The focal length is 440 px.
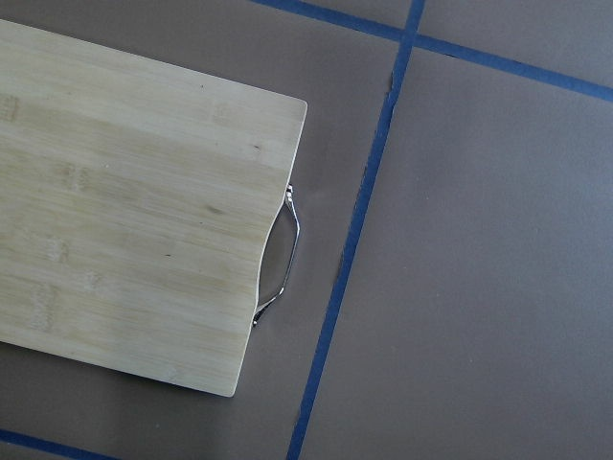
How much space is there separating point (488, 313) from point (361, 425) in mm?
141

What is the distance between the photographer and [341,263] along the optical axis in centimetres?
36.0

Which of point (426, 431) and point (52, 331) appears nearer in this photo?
point (52, 331)

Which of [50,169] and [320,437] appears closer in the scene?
[50,169]

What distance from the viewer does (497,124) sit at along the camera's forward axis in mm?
358

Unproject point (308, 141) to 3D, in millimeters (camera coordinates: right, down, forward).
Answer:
(2, -70, 353)

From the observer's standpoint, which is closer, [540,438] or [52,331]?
[52,331]

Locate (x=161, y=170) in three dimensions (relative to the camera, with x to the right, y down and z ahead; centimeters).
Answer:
(-11.1, -4.5, 33.8)

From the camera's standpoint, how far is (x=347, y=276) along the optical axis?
1.184 feet

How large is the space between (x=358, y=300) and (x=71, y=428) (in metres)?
0.256

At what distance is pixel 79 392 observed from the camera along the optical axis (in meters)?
0.356

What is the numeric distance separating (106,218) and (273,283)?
138mm

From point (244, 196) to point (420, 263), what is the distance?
15.3cm

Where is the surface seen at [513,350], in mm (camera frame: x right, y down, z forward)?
(173, 102, 369)

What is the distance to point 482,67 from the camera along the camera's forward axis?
35.5 cm

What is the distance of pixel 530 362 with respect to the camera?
1.214ft

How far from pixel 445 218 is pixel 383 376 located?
5.49 inches

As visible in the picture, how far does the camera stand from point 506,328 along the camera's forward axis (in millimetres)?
368

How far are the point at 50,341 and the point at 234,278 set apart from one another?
5.94 inches

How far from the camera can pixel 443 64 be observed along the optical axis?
1.161ft

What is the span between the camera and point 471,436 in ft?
1.215
